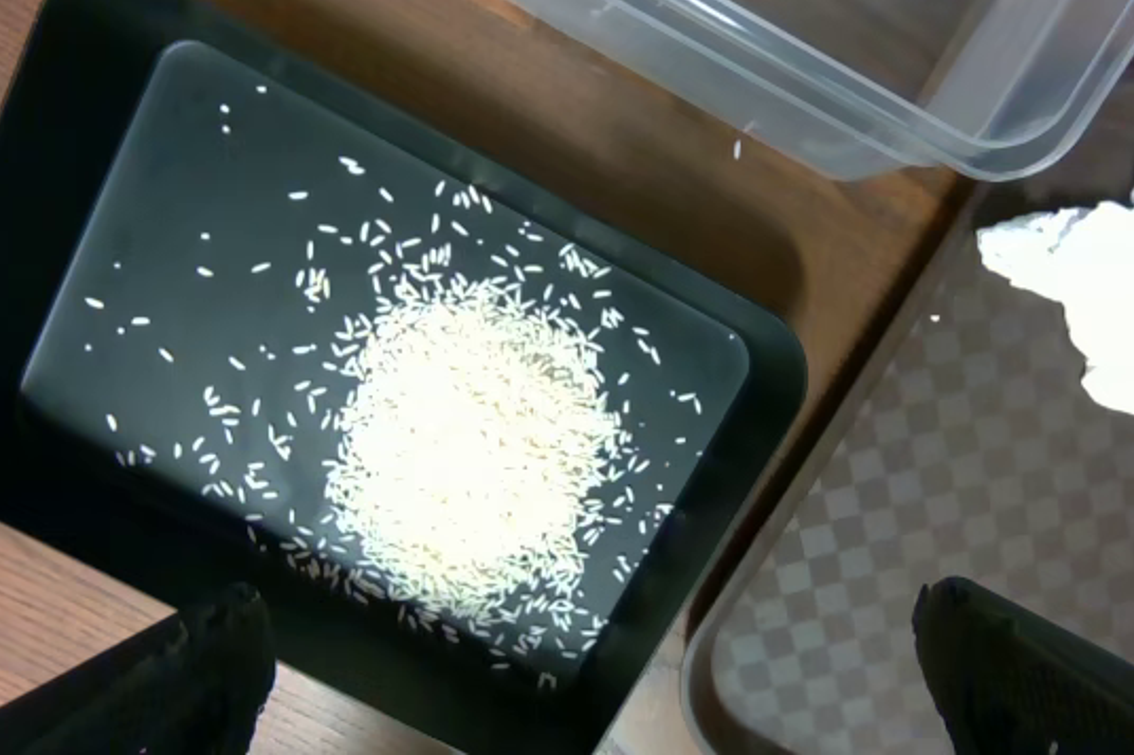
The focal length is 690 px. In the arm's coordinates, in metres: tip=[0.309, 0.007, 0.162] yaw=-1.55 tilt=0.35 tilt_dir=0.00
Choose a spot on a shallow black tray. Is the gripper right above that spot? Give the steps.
Shallow black tray: at (102, 37)
Where the gripper would land: (583, 415)
Error right in the image ≈ -0.163 m
Error up in the image ≈ 0.129 m
Image right, in the arm's axes = (cos(yaw), sin(yaw)) = (cos(-1.55), sin(-1.55)) = (0.021, -1.000)
Image up, in the arm's axes = (-sin(yaw), cos(yaw)) = (1.000, 0.021)
Move = error right × image right + error up × image up = -0.163 × (0.021, -1.000) + 0.129 × (1.000, 0.021) = (0.126, 0.166) m
Target = tip + move = (0.309, 0.007) + (0.126, 0.166) = (0.435, 0.173) m
Length of the move = √(0.126² + 0.166²) = 0.208 m
Lined up (within 0.02 m)? 0.208 ≥ 0.02, so no
